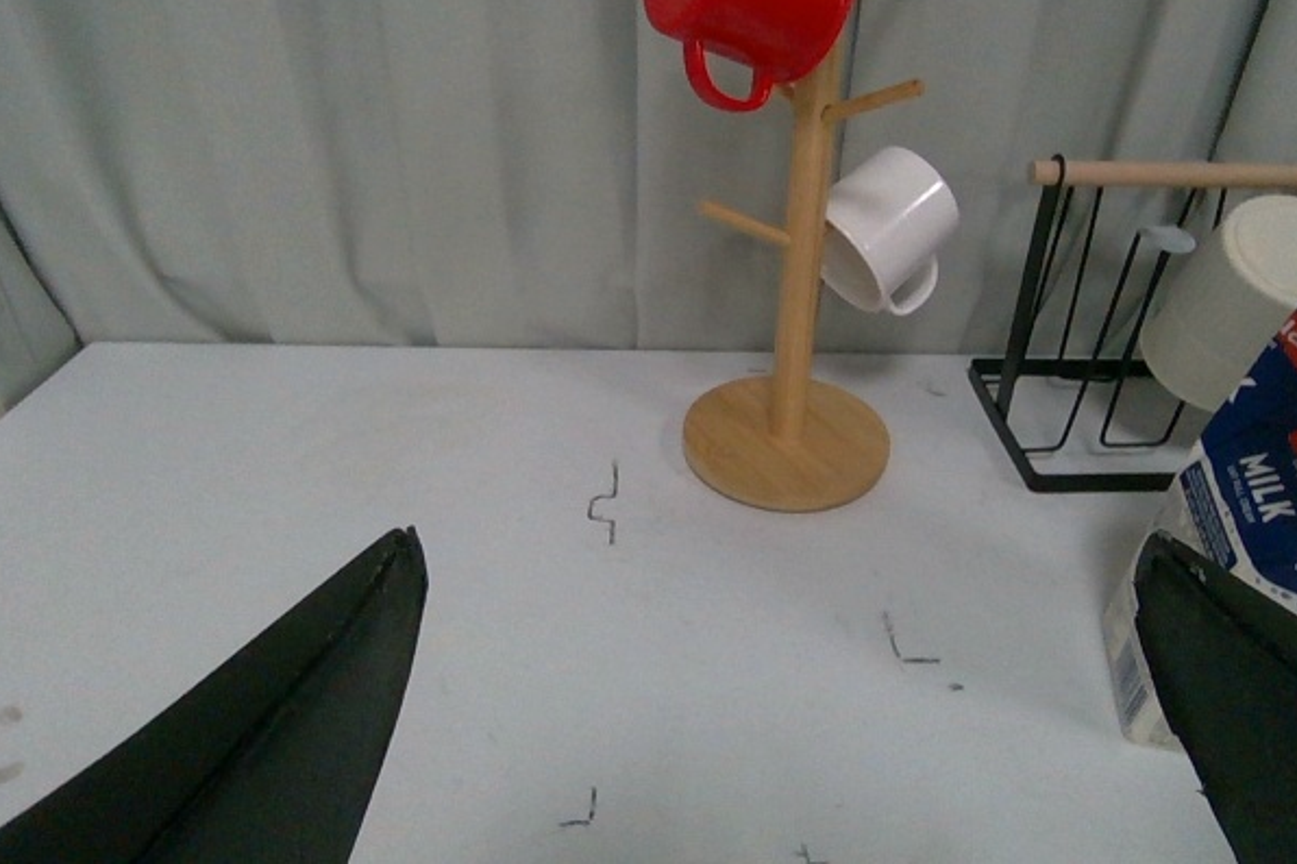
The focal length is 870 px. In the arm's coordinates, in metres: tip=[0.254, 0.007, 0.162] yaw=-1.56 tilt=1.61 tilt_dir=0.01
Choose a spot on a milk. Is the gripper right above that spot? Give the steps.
Milk: at (1293, 497)
Going straight down, the gripper lands: below the picture
Error right in the picture: about 0.207 m
Error up in the picture: about 0.159 m
Picture right, in the arm's axes = (cos(yaw), sin(yaw)) = (cos(-1.56), sin(-1.56)) = (0.011, -1.000)
Picture up, in the arm's axes = (-sin(yaw), cos(yaw)) = (1.000, 0.011)
Move = error right * picture right + error up * picture up = 0.207 * (0.011, -1.000) + 0.159 * (1.000, 0.011) = (0.161, -0.205) m
Target = tip + move = (0.254, 0.007) + (0.161, -0.205) = (0.415, -0.198) m
Length of the move = sqrt(0.161^2 + (-0.205)^2) = 0.261 m
Lined up (within 0.02 m)? 0.261 >= 0.02, so no
